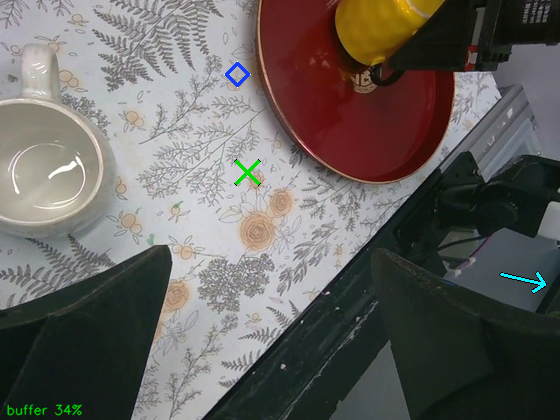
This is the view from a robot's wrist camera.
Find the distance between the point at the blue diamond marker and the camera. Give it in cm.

approximately 35.7 centimeters

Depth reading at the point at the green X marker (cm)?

approximately 36.1 centimeters

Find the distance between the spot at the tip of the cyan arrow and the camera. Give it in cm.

approximately 62.7 centimeters

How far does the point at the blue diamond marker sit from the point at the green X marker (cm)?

approximately 10.3 centimeters

